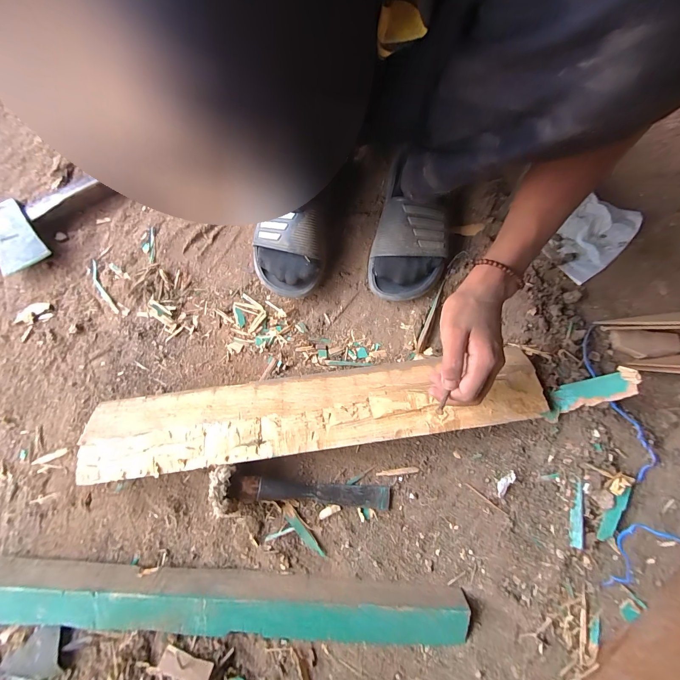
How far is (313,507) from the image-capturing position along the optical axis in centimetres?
39.2

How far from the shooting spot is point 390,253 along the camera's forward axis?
0.448 meters

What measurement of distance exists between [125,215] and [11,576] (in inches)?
19.35

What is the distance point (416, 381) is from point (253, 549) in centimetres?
28.1

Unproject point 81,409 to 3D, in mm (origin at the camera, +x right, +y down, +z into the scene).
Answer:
(-346, 93, 419)

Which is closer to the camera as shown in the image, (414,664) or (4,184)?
(414,664)

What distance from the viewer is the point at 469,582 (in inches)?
14.46

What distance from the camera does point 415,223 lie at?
0.439 metres

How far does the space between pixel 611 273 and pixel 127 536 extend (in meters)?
0.782

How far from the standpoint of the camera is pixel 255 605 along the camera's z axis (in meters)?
0.347

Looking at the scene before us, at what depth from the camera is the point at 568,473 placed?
1.303ft

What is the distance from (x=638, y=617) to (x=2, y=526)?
74.5 cm

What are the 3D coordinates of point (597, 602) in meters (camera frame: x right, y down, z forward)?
(0.294, 0.300, 0.359)

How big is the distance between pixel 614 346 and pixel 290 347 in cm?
46.2

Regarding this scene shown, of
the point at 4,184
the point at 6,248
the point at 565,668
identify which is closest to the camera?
the point at 565,668

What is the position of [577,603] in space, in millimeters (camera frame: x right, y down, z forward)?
(271, 301, 357)

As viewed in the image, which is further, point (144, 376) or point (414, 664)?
point (144, 376)

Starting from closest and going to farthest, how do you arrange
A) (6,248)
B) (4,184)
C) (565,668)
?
1. (565,668)
2. (6,248)
3. (4,184)

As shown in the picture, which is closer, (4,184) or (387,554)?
(387,554)

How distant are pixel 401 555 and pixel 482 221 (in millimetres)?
493

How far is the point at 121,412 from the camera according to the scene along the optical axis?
387mm

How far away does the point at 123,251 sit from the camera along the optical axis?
1.590 ft

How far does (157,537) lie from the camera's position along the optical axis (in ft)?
1.254
